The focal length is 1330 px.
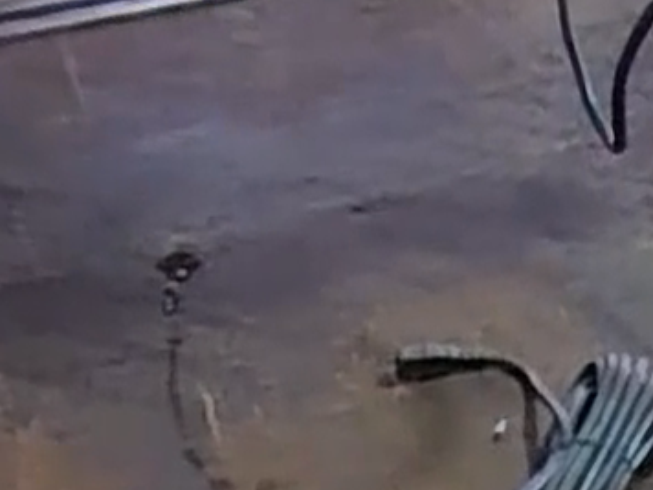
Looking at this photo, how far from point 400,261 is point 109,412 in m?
0.262

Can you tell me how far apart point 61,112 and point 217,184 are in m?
0.241

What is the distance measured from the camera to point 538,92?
1.313 m

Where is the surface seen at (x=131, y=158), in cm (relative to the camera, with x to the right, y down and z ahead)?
(-18.2, -8.4, 132.2)

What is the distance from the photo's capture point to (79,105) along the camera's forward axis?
1.388 meters

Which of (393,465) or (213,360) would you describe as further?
(213,360)

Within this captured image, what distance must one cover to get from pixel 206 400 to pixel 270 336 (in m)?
0.074

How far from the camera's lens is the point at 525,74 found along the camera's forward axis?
1.342 metres

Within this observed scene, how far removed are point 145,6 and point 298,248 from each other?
0.516 m

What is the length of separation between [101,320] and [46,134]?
370 mm

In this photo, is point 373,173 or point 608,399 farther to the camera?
point 373,173

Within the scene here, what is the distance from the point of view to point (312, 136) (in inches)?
50.96

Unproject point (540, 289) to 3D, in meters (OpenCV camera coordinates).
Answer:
(0.166, 0.035, 1.036)

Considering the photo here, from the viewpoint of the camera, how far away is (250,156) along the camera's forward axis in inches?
49.52

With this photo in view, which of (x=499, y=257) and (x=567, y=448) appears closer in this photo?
(x=567, y=448)

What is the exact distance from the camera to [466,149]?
1256 mm

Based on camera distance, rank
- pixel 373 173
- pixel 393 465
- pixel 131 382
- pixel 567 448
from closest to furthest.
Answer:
pixel 567 448, pixel 393 465, pixel 131 382, pixel 373 173

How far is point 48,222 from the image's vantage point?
1207 mm

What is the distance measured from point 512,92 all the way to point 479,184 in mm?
171

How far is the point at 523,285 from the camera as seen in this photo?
104.3 centimetres

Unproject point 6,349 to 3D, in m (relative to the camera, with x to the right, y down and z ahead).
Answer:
(-0.231, 0.076, 1.054)

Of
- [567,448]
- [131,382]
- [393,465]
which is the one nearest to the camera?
[567,448]

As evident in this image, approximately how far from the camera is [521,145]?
124.5 cm
